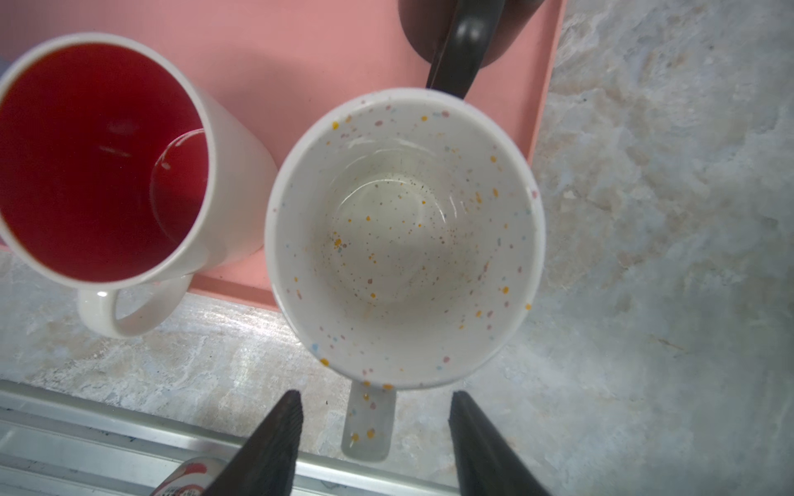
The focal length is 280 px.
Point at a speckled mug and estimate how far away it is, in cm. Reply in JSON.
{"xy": [406, 224], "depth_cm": 17.9}
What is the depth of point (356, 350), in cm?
10.2
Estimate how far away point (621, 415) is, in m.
0.199
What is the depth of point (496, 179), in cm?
10.1
